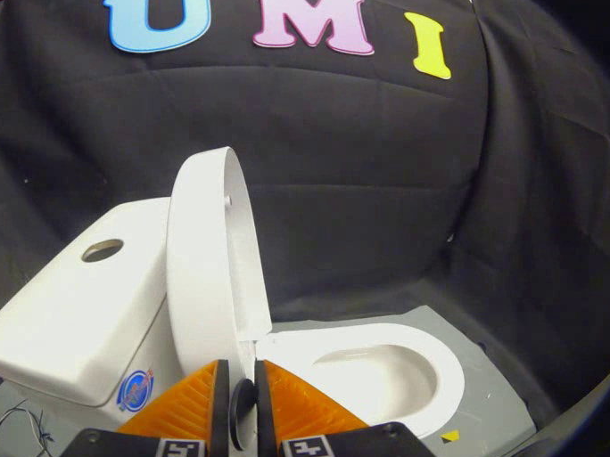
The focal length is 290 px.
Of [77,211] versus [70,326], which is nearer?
[70,326]

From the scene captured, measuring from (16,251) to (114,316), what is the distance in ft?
3.415

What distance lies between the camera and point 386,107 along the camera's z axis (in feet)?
2.673

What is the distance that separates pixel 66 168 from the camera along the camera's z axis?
65.6 cm

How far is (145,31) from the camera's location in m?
0.522

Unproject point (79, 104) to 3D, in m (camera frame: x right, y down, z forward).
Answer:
(-0.627, -0.441, 0.570)

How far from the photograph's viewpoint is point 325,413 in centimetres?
8.8

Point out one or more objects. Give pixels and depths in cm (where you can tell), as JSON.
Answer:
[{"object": "grey floor plate", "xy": [491, 412]}, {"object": "tank", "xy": [80, 314], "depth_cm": 16.8}]

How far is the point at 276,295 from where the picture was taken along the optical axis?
1.116 metres

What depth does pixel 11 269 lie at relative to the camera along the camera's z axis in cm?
64.3

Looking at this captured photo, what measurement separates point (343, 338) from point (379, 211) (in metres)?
0.583

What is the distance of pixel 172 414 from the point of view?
79 millimetres

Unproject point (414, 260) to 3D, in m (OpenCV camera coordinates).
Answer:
(0.482, 0.151, 1.179)

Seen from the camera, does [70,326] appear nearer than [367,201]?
Yes

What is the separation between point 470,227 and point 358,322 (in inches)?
27.54

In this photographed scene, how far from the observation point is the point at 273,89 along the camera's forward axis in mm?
717

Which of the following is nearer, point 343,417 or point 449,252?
point 343,417

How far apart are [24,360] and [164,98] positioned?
2.572ft
